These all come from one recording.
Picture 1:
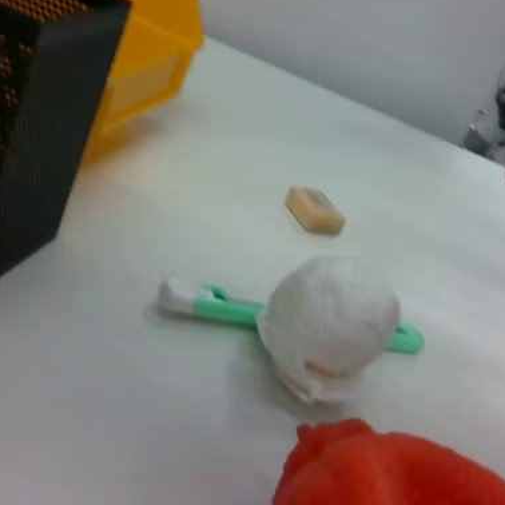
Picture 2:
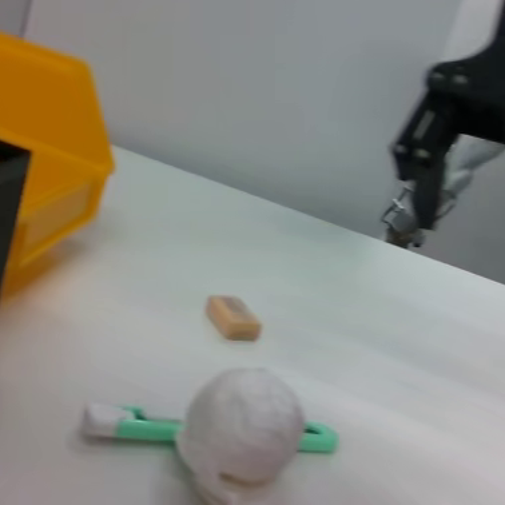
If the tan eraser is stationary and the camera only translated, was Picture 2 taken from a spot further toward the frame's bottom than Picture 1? No.
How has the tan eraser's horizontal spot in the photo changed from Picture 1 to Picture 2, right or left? Left.
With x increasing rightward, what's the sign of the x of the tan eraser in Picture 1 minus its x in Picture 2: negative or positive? Positive.
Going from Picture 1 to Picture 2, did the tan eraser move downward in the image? Yes.
